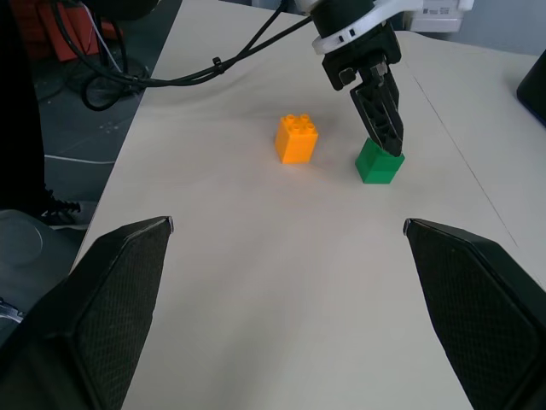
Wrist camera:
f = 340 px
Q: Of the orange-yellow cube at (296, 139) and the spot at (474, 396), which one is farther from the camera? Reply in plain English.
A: From the camera's viewpoint, the farther of the spot at (474, 396) and the orange-yellow cube at (296, 139) is the orange-yellow cube at (296, 139).
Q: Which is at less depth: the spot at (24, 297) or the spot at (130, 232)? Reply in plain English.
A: Of the spot at (24, 297) and the spot at (130, 232), nearest the camera position is the spot at (130, 232).
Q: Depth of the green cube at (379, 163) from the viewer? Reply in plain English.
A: The camera depth at the green cube at (379, 163) is 332 mm.
